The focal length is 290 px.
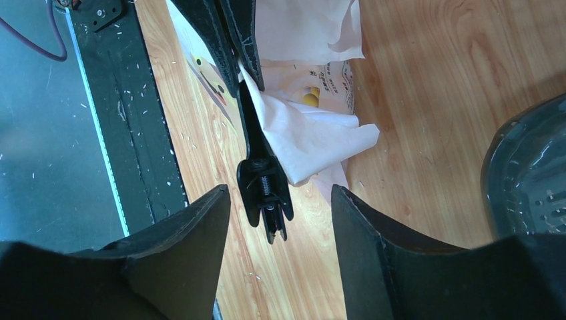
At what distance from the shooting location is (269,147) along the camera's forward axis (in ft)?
0.459

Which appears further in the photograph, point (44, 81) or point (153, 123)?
point (44, 81)

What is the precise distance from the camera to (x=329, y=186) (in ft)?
1.023

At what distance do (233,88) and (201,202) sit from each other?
5.6 centimetres

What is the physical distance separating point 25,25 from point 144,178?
348 mm

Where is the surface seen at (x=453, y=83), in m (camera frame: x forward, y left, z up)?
(0.265, -0.162, 0.070)

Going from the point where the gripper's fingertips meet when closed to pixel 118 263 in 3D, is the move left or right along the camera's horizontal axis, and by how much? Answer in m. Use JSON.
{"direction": "left", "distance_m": 0.022}

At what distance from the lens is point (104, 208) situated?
1.447 ft

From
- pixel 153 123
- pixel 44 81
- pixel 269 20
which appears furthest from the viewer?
pixel 44 81

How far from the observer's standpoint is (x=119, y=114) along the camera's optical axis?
0.415 m

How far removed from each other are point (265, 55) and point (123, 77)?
13.13 inches

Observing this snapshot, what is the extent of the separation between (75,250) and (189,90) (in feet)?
1.129

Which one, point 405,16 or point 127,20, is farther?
point 127,20

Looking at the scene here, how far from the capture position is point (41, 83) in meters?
0.476

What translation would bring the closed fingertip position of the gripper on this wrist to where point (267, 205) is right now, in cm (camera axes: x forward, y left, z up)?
(0.1, 0.1, -0.7)

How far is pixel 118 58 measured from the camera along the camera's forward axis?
41.0 cm

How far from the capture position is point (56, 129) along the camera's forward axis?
0.469m

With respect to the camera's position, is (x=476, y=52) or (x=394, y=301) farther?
(x=476, y=52)

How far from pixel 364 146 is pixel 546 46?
23.0 cm

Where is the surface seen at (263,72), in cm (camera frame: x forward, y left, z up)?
(16.1, 0.9, 4.8)

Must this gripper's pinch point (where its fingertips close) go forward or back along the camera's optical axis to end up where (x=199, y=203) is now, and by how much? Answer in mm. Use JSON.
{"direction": "back", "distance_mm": 34}

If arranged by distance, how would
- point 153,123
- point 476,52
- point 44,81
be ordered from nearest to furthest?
point 476,52, point 153,123, point 44,81

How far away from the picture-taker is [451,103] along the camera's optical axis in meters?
0.267

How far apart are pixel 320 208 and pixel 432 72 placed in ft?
0.581

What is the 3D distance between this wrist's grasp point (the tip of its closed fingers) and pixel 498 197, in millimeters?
169

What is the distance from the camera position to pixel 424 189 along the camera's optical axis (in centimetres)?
28.0

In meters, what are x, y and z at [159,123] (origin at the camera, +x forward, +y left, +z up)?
(0.393, 0.166, 0.048)
